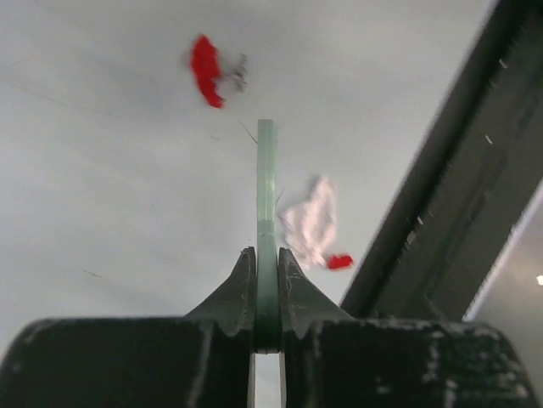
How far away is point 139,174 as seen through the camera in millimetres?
416

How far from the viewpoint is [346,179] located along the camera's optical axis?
1.375ft

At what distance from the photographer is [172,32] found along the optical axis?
391 mm

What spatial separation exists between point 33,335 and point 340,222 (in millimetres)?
409

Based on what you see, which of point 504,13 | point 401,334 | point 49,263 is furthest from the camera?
point 49,263

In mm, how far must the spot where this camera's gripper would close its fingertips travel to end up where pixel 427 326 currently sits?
117

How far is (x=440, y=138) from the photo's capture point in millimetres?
411

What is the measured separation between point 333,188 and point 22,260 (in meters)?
0.418

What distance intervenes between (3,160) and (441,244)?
22.38 inches

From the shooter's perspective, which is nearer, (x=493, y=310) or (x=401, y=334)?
(x=401, y=334)

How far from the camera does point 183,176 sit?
417 mm

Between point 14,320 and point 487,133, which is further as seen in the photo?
point 14,320

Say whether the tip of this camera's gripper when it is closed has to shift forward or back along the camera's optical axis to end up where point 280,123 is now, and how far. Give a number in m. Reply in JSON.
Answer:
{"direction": "forward", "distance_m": 0.259}

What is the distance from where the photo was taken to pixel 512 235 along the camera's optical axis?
0.425 m

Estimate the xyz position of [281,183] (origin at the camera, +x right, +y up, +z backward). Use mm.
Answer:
(9, 30, -420)

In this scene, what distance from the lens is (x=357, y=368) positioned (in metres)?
0.031

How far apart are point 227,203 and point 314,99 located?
16.7 cm

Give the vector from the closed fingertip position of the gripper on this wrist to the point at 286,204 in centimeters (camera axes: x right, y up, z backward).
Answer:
(1.7, 2.1, -27.4)

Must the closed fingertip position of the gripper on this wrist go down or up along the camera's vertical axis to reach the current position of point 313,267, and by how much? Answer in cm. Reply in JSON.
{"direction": "down", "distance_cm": 6.2}

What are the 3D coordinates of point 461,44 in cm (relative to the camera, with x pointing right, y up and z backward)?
(22.6, 19.5, -39.5)

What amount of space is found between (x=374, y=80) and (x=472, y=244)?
0.245 meters

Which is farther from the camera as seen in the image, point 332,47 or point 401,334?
point 332,47

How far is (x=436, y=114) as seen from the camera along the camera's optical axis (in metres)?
0.407

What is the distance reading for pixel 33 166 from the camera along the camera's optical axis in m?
0.414

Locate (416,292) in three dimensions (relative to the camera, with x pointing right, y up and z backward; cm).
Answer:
(18.8, -11.4, -43.8)

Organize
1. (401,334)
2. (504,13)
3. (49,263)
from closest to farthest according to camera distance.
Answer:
1. (401,334)
2. (504,13)
3. (49,263)

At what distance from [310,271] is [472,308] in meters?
0.224
